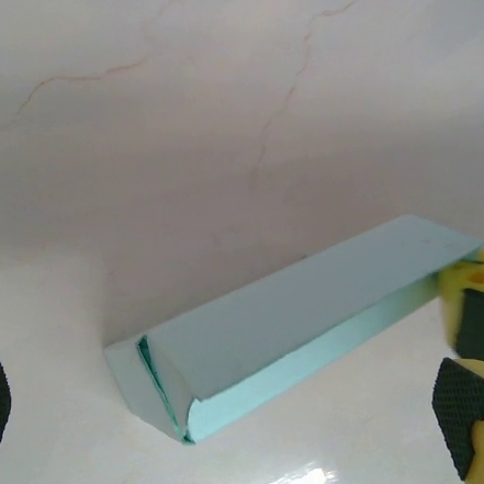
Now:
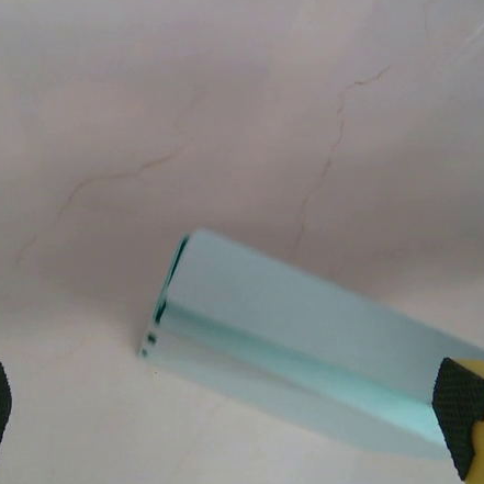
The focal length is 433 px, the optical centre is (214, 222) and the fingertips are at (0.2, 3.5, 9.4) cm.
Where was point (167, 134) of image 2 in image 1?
[133, 41]
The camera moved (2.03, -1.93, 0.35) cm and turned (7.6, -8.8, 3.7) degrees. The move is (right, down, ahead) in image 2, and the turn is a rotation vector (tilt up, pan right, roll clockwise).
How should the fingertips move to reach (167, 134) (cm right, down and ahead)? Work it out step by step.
Same point in image 1: (133, 41)
Lens distortion: small
With the camera's turn undone = (133, 41) rotated by (-7.6, 8.8, -3.7) degrees = (194, 111)
Parallax in x = 194 - 167 = 27 px
Pixels from centre = 194 - 214 = -20 px
Depth = (focal length * move right - pixels from centre * move ahead) / parallax = (433 * 2.03 - (-20) * 0.35) / 27 = (878.99 - (-7)) / 27 = 885.99 / 27 = 32.8 cm
Right of the camera = (x - centre x) * depth / focal length = (167 - 214) * 32.8 / 433 = -3.6 cm
Down from the camera = (y - centre y) * depth / focal length = (134 - 222) * 32.8 / 433 = -6.7 cm
Offset = (right, down, depth) - fingertips = (-3.6, -6.7, 32.8) - (0.2, 3.5, 9.4) = (-3.8, -10.2, 23.4) cm
Between the fingers? no
